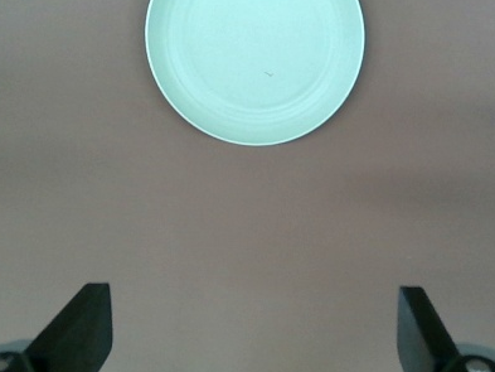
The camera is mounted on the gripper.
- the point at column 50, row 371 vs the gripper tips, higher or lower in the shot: Lower.
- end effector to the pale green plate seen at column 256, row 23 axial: 37.1 cm.
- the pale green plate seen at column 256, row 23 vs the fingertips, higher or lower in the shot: Higher.
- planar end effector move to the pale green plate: 2.3 cm to the left / 11.9 cm up.
